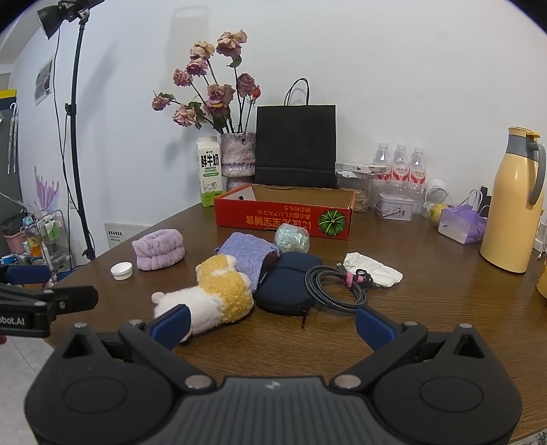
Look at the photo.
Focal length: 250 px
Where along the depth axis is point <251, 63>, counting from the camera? approx. 74.5 centimeters
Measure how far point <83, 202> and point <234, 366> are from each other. approx. 154.6 centimeters
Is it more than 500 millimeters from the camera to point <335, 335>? no
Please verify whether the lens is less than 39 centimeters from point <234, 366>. yes
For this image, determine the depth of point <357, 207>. approx. 74.4 centimeters
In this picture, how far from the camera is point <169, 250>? approx. 41.8 centimeters
